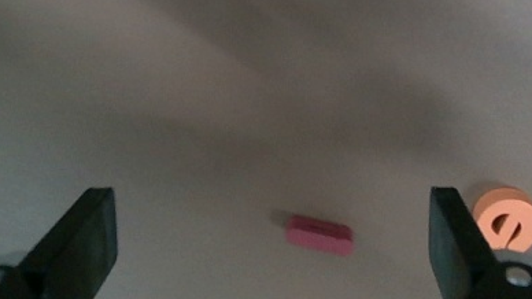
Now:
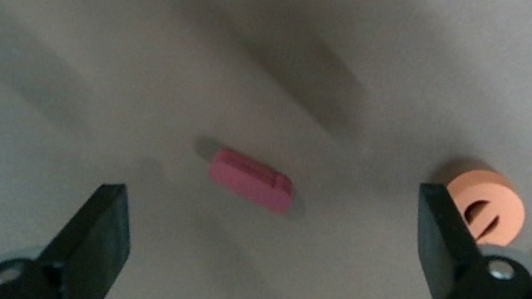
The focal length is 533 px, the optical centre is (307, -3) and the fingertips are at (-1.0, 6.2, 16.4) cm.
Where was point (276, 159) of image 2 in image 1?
[337, 214]
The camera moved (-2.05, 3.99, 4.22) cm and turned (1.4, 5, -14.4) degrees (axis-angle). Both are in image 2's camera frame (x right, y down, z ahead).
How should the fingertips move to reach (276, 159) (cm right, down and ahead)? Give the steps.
In image 1: (337, 214)
Lens distortion: small
Corrected for the turn = (337, 214) rotated by (-1.4, -5, 14.4) degrees = (234, 225)
Disparity in y = 225 − 159 = 66 px
Pixels from centre = 225 − (-3) = 228 px
Depth = (focal length × move down − pixels from centre × move ahead) / disparity = (533 × 3.99 − 228 × 4.22) / 66 = (2126.67 − 962.16) / 66 = 1164.51 / 66 = 17.6 cm
Right of the camera = (x − centre x) × depth / focal length = (276 − 307) × 17.6 / 533 = -1.0 cm
Down from the camera = (y − centre y) × depth / focal length = (159 − (-3)) × 17.6 / 533 = 5.3 cm
Offset = (right, down, depth) − fingertips = (-1.0, 5.3, 17.6) − (-1.0, 6.2, 16.4) = (0.0, -0.9, 1.2) cm
Is that point where the fingertips would close? maybe
